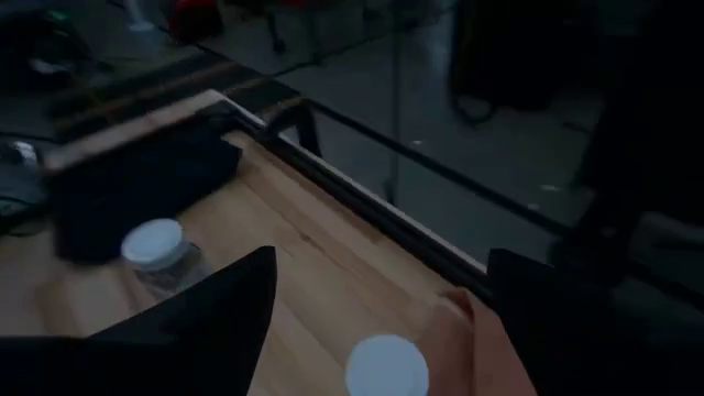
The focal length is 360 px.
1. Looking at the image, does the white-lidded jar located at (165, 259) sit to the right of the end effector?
no
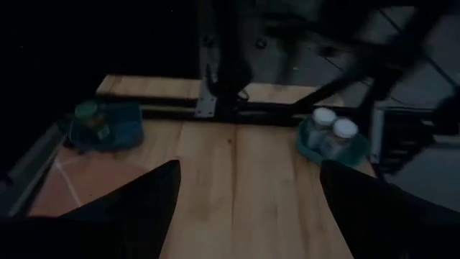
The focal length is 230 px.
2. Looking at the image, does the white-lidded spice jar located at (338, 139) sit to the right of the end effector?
yes
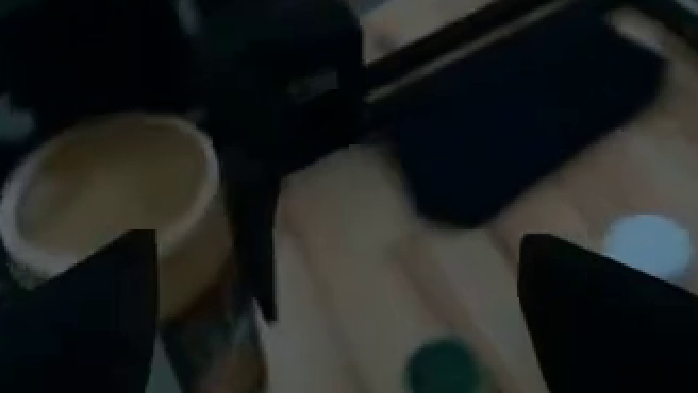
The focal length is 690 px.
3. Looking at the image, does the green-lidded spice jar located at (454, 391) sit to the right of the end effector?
yes
